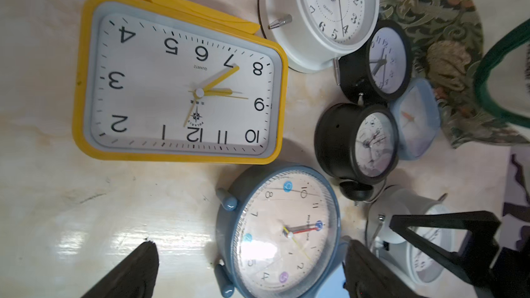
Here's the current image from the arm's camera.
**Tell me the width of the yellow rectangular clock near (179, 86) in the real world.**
About 14.8 cm across.

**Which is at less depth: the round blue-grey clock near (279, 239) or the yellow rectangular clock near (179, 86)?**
The yellow rectangular clock is closest.

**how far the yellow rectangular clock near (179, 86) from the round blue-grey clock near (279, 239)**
Roughly 15.4 cm in a straight line.

